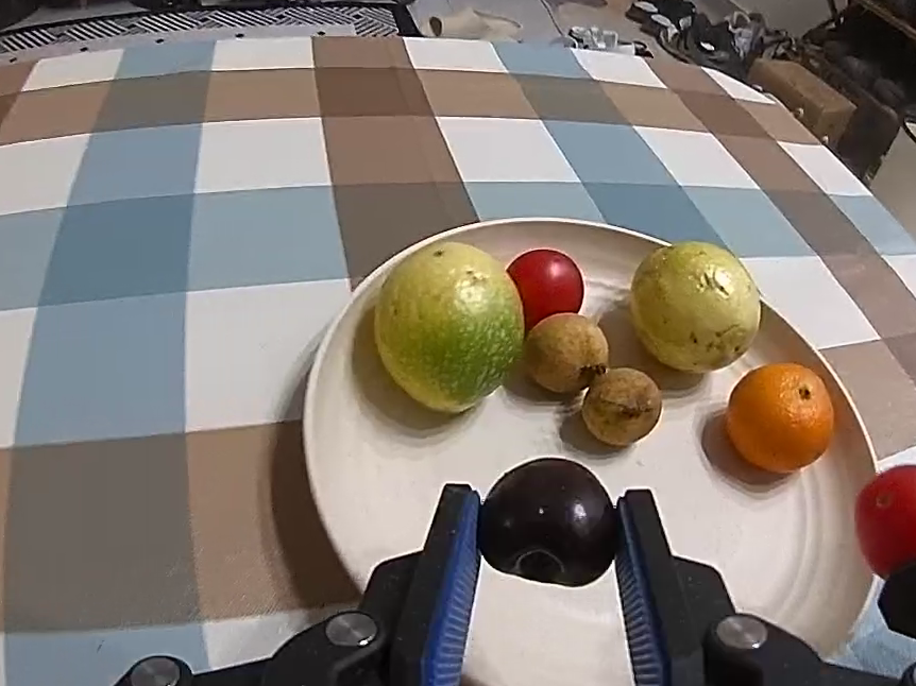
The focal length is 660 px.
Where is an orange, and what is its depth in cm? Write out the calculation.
Position in the image: (780, 416)
Endpoints: (780, 363), (780, 473)
Apparent size = 473 - 363 = 110 px
Actual size ≈ 3.9 cm
Depth = focal length · actual size / apparent size = 660 · 3.9 / 110 = 23.4 cm
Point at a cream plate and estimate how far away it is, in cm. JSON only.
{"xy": [544, 652], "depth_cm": 16.6}
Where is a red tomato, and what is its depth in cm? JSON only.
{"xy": [911, 513], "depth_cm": 12.4}
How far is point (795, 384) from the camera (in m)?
0.218
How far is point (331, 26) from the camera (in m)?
1.378
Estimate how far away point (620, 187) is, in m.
0.348
